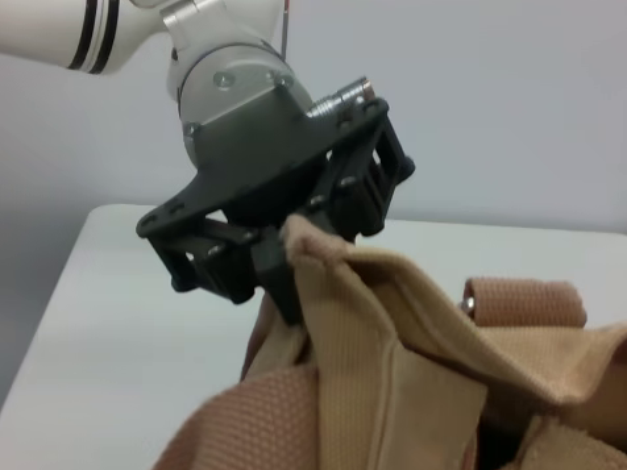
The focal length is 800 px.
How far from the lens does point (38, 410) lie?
1.847ft

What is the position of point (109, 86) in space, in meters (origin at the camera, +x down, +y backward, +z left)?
(-0.145, -0.784, 0.198)

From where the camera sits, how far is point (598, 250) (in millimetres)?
848

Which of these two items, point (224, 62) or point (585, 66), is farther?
point (585, 66)

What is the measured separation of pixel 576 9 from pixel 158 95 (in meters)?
0.416

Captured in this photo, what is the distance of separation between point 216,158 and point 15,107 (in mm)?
519

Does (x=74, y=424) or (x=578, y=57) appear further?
(x=578, y=57)

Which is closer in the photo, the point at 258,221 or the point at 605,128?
the point at 258,221

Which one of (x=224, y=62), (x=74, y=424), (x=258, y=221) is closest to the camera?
(x=258, y=221)

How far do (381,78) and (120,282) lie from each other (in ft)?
1.069

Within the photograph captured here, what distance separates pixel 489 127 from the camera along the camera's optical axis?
0.838 meters

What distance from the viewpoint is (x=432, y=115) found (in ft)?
2.714

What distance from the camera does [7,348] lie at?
3.029 feet

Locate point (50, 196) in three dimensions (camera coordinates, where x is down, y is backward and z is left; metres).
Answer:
(-0.040, -0.836, 0.273)

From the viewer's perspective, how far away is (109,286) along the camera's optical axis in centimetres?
70.5

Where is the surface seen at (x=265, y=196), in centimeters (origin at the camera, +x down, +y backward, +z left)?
(-1.5, -31.2, 1.9)

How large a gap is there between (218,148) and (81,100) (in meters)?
0.489

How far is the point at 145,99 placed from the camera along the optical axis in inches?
31.21

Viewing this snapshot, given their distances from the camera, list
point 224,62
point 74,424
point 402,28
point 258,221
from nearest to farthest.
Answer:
point 258,221 < point 224,62 < point 74,424 < point 402,28

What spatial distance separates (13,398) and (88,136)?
0.319 metres

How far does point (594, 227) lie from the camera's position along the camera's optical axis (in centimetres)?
90.4

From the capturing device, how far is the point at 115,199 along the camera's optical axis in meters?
0.842

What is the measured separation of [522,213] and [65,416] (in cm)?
54.4
